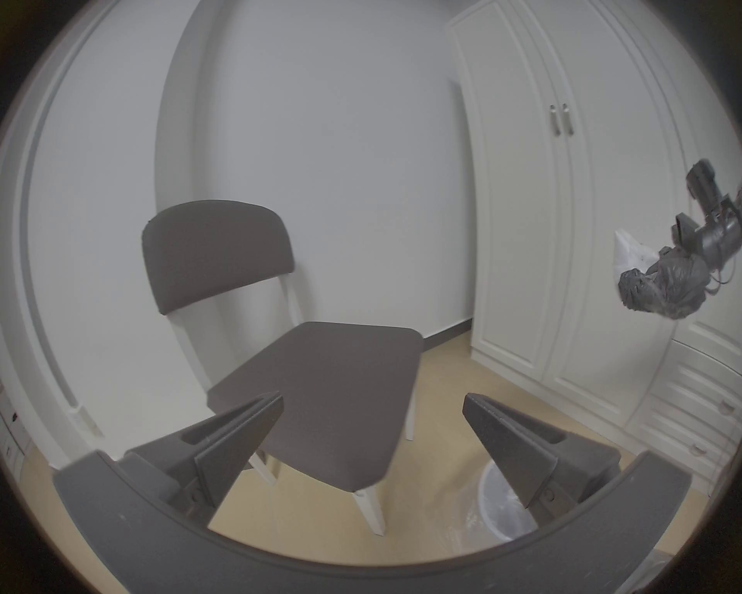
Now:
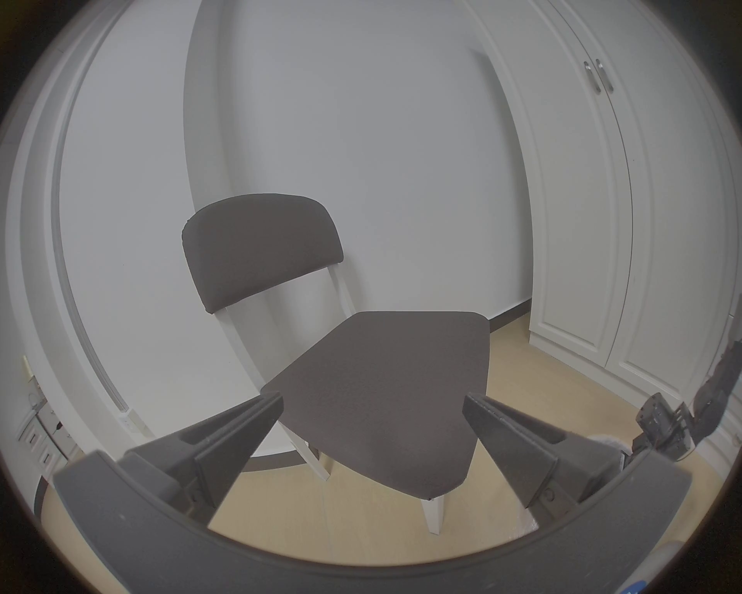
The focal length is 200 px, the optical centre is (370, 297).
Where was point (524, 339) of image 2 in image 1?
[466, 354]
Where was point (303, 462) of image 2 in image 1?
[250, 467]
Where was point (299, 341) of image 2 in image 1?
[247, 347]
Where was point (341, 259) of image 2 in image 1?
[292, 269]
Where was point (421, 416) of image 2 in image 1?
[351, 419]
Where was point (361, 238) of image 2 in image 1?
[315, 250]
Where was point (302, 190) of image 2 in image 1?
[263, 198]
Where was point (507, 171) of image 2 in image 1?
[462, 199]
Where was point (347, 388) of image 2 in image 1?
[288, 392]
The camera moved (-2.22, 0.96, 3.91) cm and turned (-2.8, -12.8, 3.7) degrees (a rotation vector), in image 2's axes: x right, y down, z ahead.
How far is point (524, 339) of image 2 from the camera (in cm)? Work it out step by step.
In image 1: (466, 354)
Lens distortion: too large to triangulate
Depth ≈ 87.2 cm
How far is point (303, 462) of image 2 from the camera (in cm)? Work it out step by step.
In image 1: (250, 467)
Lens distortion: too large to triangulate
Depth ≈ 54.9 cm
